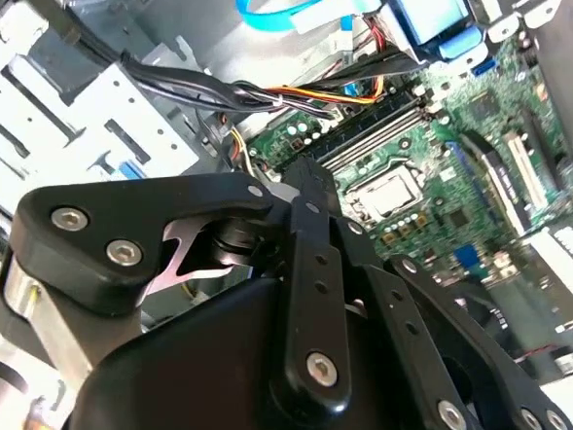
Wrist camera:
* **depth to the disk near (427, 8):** 17 centimeters.
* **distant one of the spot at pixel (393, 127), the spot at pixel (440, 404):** The spot at pixel (393, 127).
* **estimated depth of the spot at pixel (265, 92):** 27 centimeters.
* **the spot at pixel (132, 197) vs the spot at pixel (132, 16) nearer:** The spot at pixel (132, 197).
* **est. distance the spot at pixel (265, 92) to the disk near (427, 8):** 13 centimeters.
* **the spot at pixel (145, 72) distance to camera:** 21 centimeters.
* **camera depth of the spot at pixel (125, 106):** 19 centimeters.
